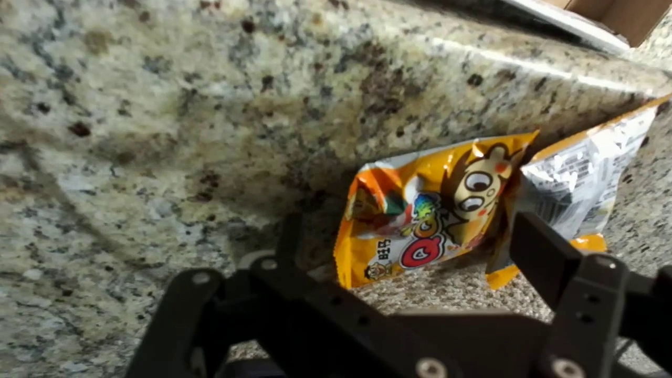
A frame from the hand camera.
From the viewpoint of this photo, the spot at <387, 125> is 165 mm away.
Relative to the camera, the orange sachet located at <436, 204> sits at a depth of 175 mm.
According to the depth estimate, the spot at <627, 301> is 112 mm from the camera.
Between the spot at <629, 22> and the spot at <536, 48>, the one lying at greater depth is the spot at <629, 22>.
